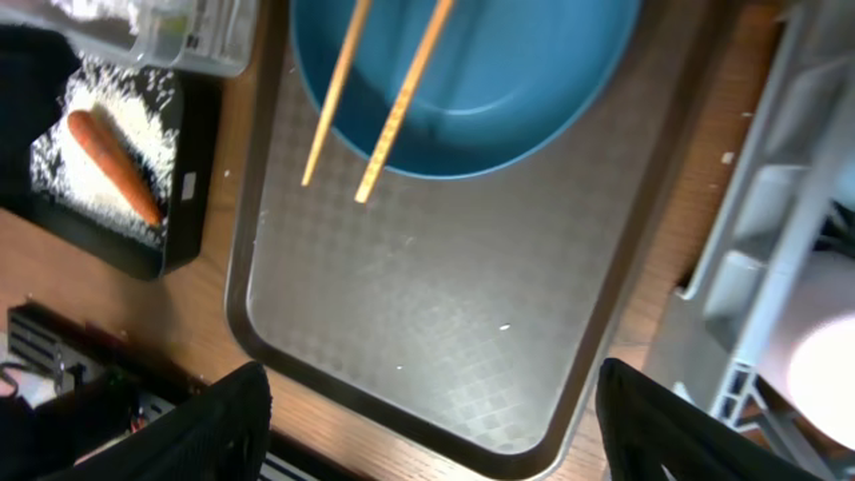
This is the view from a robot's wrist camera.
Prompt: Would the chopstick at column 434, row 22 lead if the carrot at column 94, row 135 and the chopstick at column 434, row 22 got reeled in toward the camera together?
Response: yes

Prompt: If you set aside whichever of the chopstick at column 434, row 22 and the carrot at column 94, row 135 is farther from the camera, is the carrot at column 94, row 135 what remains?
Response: no

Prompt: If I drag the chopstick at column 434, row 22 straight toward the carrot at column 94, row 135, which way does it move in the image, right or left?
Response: left

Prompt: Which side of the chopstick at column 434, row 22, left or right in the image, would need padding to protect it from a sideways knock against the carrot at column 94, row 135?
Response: left

